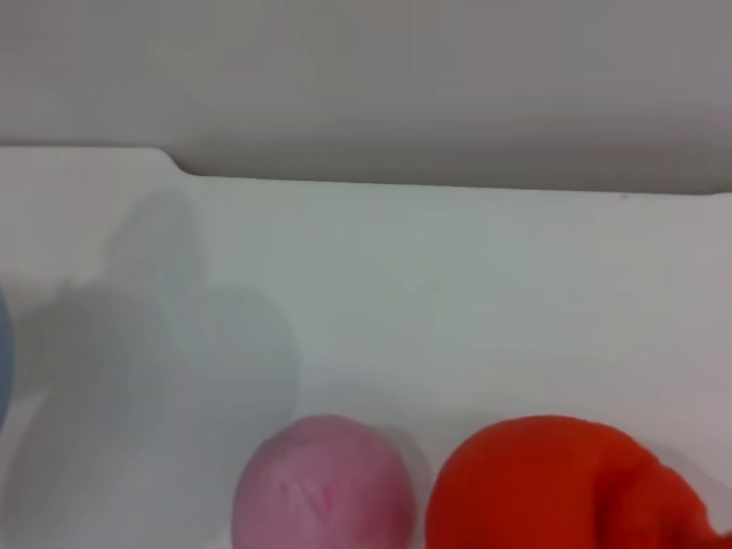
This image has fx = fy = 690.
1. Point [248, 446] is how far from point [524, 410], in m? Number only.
0.138
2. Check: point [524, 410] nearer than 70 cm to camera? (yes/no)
yes
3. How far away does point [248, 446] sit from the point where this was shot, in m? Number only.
0.351
